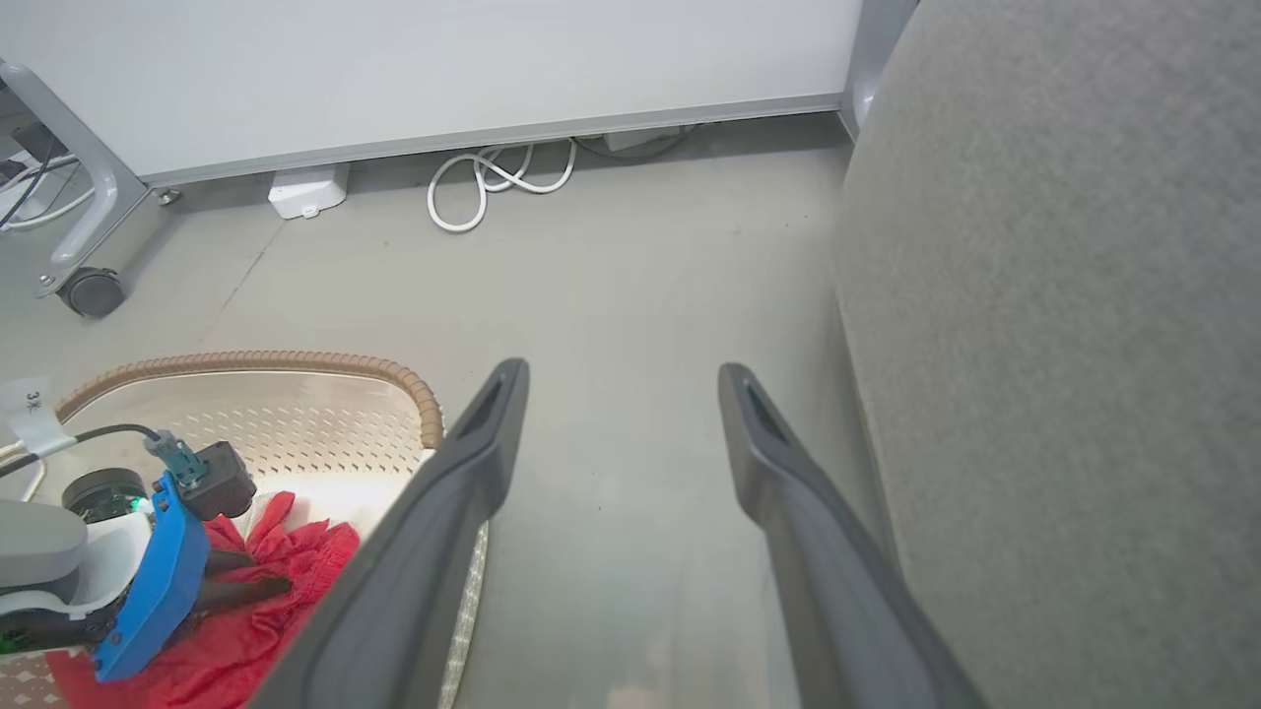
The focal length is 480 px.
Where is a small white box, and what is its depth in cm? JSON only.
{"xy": [307, 191], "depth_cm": 64.0}
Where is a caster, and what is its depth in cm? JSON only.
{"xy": [91, 291], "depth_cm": 57.1}
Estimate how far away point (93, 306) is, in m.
0.577
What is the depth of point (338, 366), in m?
0.291
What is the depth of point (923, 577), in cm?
18.9
